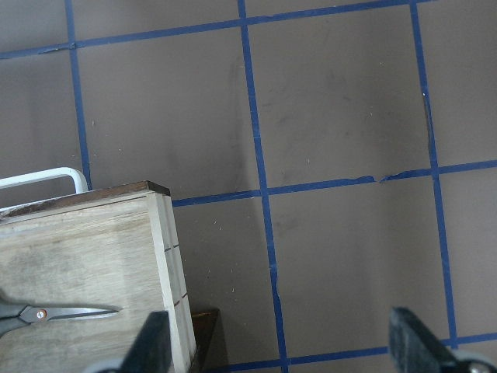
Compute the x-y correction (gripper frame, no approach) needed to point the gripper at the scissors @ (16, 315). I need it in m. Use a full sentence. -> Move the gripper 0.263 meters to the left and 0.101 meters down.
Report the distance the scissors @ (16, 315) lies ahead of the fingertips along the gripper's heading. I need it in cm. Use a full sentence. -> Moving straight along its axis, the tool tip reaches the level of the scissors @ (16, 315) after 21.0 centimeters.
